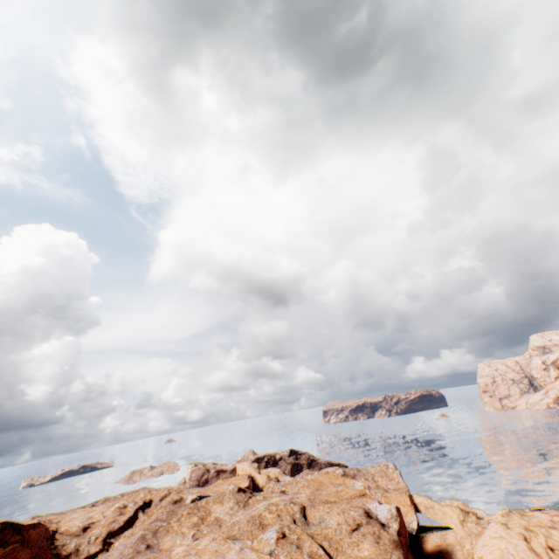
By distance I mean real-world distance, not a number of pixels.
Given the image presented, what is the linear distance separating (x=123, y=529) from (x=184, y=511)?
13.4 m

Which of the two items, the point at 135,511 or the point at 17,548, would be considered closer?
the point at 17,548

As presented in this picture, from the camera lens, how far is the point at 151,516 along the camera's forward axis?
5506 cm

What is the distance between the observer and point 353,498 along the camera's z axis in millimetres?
43250

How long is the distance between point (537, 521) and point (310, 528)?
24583 millimetres

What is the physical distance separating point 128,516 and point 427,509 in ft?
184

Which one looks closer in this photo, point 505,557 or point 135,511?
point 505,557

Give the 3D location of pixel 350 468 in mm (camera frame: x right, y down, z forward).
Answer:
(17685, 46979, 69438)

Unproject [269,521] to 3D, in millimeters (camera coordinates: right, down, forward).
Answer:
(-1318, 31700, 36688)

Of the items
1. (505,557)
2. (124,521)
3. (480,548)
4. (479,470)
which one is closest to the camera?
(505,557)

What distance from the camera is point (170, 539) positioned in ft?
129

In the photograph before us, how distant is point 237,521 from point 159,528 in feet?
38.2

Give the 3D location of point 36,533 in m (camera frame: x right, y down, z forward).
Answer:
(-33.40, 34.84, 38.38)

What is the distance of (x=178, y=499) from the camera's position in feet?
180

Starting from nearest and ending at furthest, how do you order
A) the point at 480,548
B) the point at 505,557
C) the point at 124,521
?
the point at 505,557 → the point at 480,548 → the point at 124,521

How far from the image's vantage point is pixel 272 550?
1228 inches

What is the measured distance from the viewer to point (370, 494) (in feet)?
141

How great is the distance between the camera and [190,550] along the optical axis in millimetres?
33281

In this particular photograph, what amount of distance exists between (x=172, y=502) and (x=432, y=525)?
49915 millimetres

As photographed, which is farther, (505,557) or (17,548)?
(17,548)

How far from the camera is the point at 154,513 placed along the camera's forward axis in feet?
186

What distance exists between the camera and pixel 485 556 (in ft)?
77.3

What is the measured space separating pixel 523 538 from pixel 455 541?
17.2m
